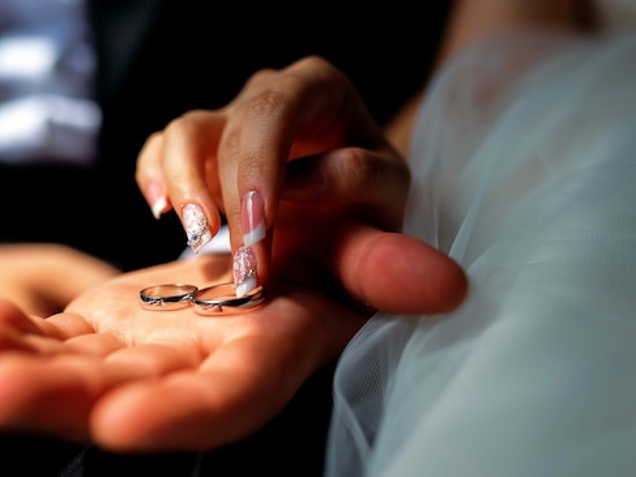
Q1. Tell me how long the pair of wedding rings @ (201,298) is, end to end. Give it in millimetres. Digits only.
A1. 40

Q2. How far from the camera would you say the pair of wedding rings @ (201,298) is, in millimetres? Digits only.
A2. 289

